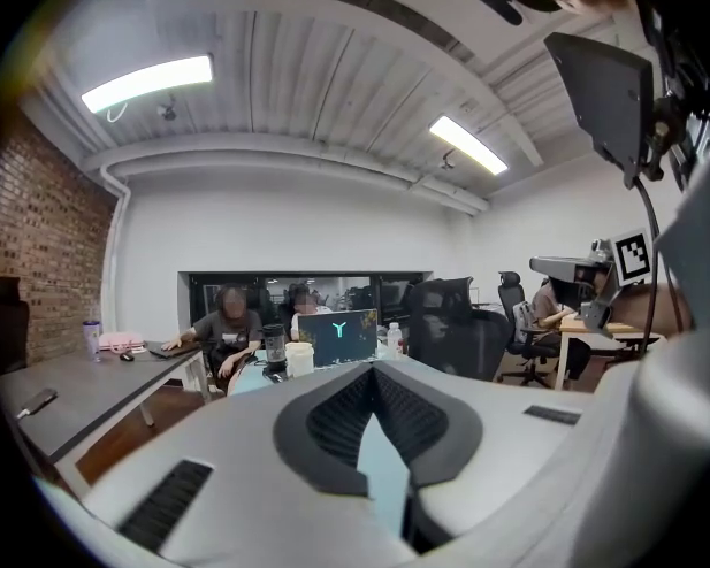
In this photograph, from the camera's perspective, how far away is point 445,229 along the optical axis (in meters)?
2.888

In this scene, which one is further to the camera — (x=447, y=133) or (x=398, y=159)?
(x=398, y=159)

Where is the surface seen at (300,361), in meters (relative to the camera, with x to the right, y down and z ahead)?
(-0.160, 0.230, 0.480)

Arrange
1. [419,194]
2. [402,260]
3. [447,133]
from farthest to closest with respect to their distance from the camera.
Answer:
[402,260] → [419,194] → [447,133]

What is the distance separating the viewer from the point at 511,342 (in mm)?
1226

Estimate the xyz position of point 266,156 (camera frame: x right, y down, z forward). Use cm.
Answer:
(-84.8, -119.5, 131.5)

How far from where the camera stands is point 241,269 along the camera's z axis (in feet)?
5.596

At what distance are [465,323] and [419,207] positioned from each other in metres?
2.632

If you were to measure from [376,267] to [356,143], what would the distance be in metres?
1.614

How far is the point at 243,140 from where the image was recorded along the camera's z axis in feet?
3.600

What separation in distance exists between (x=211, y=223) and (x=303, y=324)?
1.823m

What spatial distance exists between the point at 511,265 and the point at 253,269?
3558 mm

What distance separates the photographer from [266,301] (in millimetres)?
1903

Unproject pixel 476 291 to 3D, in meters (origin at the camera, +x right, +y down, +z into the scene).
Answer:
(1.644, 0.112, 2.051)

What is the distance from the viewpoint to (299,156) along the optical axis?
4.683ft

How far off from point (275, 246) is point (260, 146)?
103.5 cm

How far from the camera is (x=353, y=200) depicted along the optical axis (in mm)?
2206

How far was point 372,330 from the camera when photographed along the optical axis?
0.797 metres

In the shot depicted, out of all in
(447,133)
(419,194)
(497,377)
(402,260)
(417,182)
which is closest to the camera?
(447,133)

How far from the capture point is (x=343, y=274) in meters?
2.245

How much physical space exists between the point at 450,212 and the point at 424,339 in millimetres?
3069

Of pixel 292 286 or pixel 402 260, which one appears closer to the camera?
pixel 292 286

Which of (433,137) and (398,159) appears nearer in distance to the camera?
(433,137)
